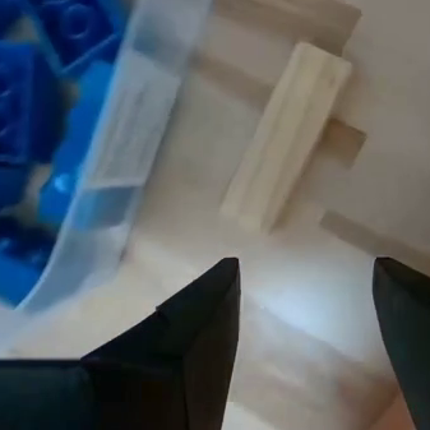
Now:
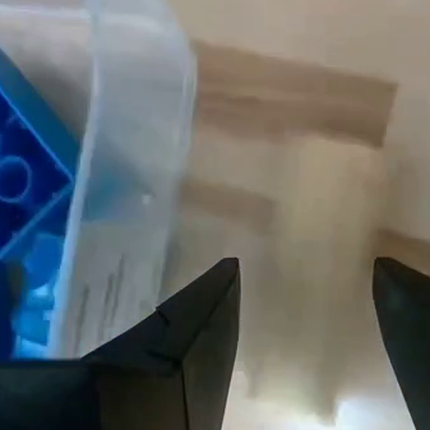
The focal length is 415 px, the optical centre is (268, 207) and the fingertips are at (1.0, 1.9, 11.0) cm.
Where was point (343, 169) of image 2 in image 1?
[314, 67]
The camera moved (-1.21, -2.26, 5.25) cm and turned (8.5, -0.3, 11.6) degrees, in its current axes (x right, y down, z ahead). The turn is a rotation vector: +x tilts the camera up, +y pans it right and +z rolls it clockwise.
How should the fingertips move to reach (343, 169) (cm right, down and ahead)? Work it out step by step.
In image 1: (314, 67)
Lens distortion: small
With the camera's turn undone = (314, 67) rotated by (-8.5, 0.3, -11.6) degrees = (292, 126)
Disparity in x = 292 - 343 = -51 px
Pixels from centre = 292 - 268 = 24 px
Depth = (focal length · move right - pixels from centre · move ahead) / disparity = (415 · (-1.21) - 24 · 5.25) / (-51) = (-502.15 - 126) / (-51) = -628.15 / (-51) = 12.3 cm
Right of the camera = (x - centre x) · depth / focal length = (343 - 268) · 12.3 / 415 = 2.2 cm
Down from the camera = (y - centre y) · depth / focal length = (169 - 207) · 12.3 / 415 = -1.1 cm
Offset = (right, down, depth) - fingertips = (2.2, -1.1, 12.3) - (1.0, 1.9, 11.0) = (1.2, -3.0, 1.3) cm
If I closed now, would that point be between the fingertips? no
